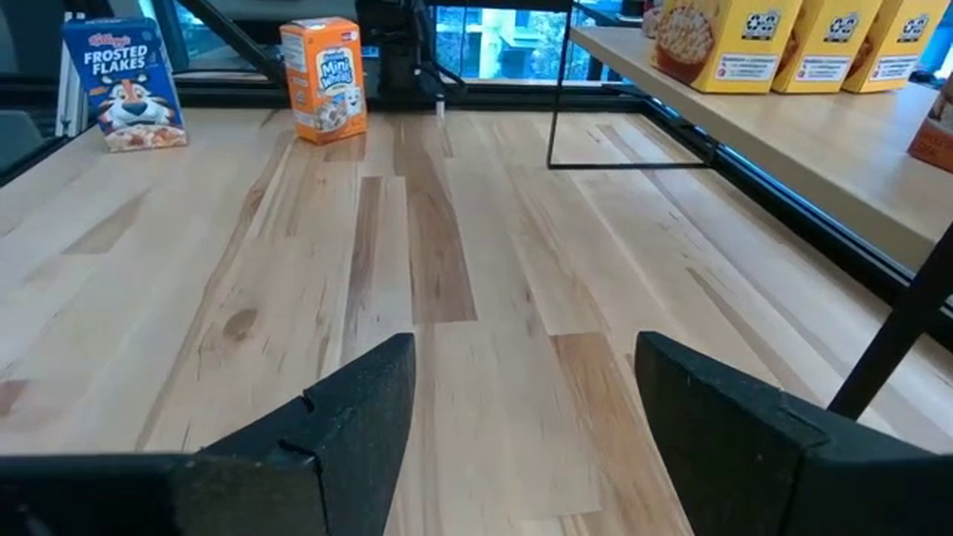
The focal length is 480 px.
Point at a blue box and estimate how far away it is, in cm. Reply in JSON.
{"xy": [116, 49], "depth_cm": 46.6}
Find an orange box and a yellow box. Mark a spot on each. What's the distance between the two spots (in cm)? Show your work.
Orange box: pixel (319, 39), depth ≈ 50.5 cm
Yellow box: pixel (722, 36), depth ≈ 26.0 cm
Difference in the image plane ≈ 32.4 cm
Depth difference = 50.5 − 26.0 = 24.5 cm
Total distance = √(difference in the image plane² + depth difference²) = √(32.4² + 24.5²) = 40.6 cm
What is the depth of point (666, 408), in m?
0.091
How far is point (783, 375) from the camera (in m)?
0.302
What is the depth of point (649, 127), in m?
0.695
